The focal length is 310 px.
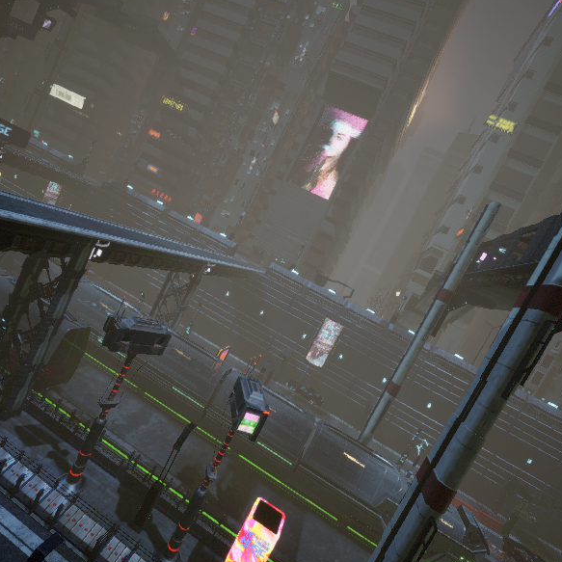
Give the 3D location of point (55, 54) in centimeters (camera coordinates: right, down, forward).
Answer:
(-3921, -3943, 5607)

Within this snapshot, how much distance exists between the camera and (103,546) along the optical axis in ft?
44.6

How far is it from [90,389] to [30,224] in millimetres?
17524

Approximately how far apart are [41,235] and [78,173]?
46965 mm

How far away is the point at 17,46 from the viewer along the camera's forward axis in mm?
72463

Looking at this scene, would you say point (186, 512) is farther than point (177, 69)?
No

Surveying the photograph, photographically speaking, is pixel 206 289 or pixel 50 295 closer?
pixel 50 295

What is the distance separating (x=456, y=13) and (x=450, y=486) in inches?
2800

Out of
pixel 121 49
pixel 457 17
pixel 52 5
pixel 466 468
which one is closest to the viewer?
pixel 466 468

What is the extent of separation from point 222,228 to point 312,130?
78.8ft

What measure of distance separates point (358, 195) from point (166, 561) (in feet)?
185

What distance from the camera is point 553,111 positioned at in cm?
5008

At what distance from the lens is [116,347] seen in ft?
47.3

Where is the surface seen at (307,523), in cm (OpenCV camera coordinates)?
(202, 1783, 2212)

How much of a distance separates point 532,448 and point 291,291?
33937 mm

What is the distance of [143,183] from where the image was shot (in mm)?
62093

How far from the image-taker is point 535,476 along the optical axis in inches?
1366

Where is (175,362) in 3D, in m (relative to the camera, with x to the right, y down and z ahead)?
(-8.83, 6.96, 26.22)

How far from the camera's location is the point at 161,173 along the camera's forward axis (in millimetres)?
57816

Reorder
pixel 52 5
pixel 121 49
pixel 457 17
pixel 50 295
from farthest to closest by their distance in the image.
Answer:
1. pixel 121 49
2. pixel 457 17
3. pixel 52 5
4. pixel 50 295

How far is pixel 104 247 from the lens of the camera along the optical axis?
18291mm

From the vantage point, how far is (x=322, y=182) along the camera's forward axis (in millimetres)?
71619

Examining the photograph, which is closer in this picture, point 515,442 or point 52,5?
point 515,442
